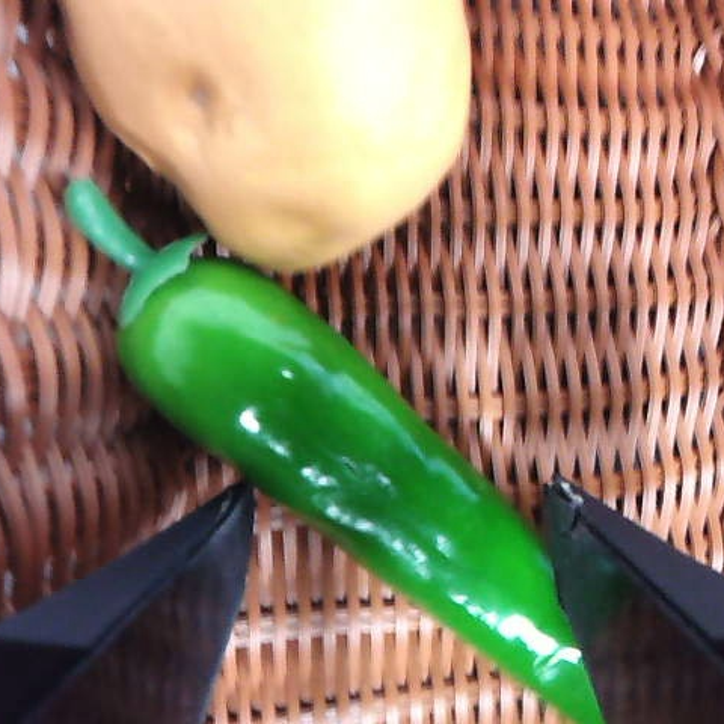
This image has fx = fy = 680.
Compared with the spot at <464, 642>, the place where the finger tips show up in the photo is higher.
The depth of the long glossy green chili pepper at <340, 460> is 12.1 cm.
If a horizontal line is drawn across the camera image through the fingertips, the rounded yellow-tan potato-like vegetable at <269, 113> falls above it.
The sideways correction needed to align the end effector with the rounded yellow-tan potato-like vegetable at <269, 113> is 1.9 cm to the left.
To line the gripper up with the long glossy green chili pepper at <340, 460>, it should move 1.1 cm to the left and 1.3 cm up.
